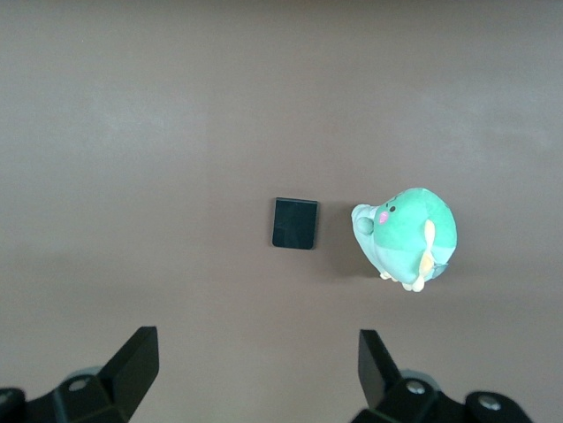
The estimated depth of point [110, 351] from the camera is 0.638 m.
The distance between the lens and the small black rounded-corner phone seen at [294, 222] is 0.597 m.
Going straight from the small black rounded-corner phone seen at [294, 222] to the green plush dinosaur seen at [407, 234] covers 0.221 m.
The nearer to the camera, of point [419, 373] and the green plush dinosaur seen at [407, 234], is the green plush dinosaur seen at [407, 234].
Straight-line distance, point [419, 373] to point [367, 17]: 0.624 m.
Seen from the camera, point [391, 246] lies at a depth of 0.434 m.
Relative to the camera, point [310, 380] sits at a depth of 0.631 m.
